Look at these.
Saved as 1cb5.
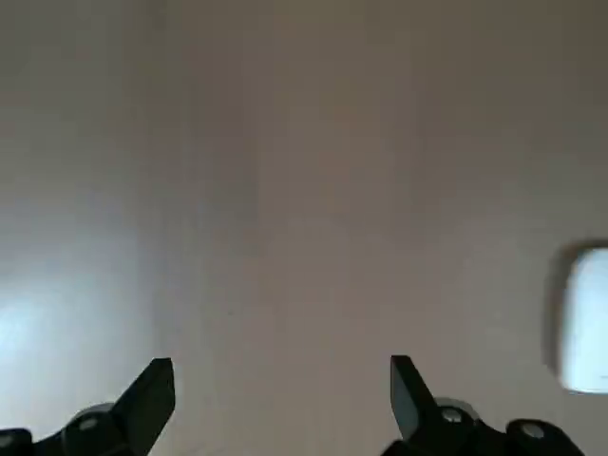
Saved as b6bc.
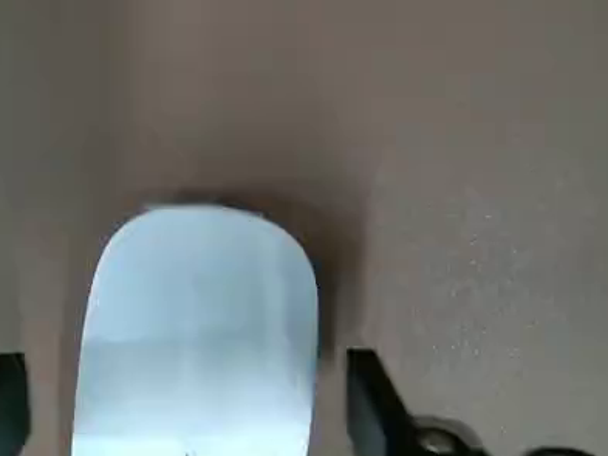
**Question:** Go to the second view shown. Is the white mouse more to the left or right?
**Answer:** Left.

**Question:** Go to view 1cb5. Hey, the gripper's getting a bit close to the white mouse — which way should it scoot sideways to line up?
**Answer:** Right.

